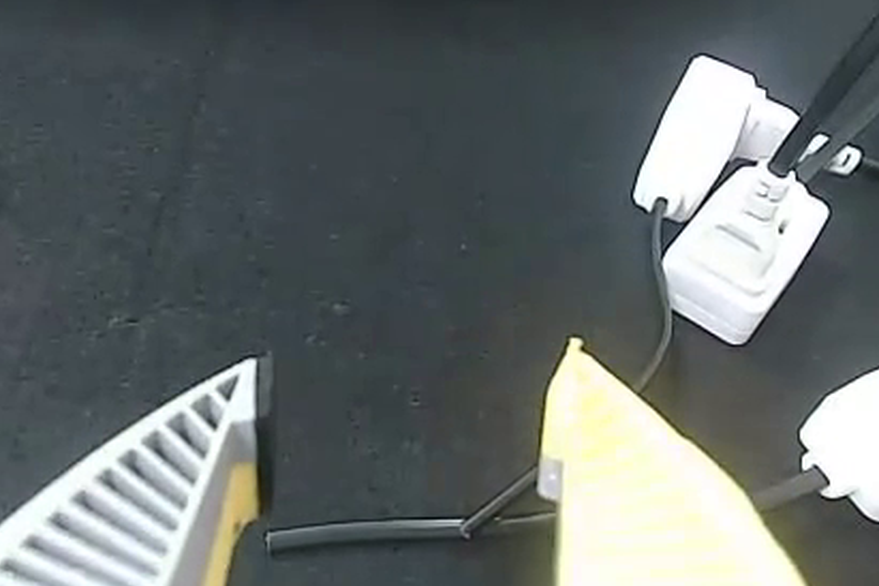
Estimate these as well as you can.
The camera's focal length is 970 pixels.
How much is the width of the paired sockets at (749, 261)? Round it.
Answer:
The width across the paired sockets at (749, 261) works out to 3 cm.
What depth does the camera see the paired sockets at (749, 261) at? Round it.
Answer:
The distance from the camera to the paired sockets at (749, 261) comes out to 25 cm.
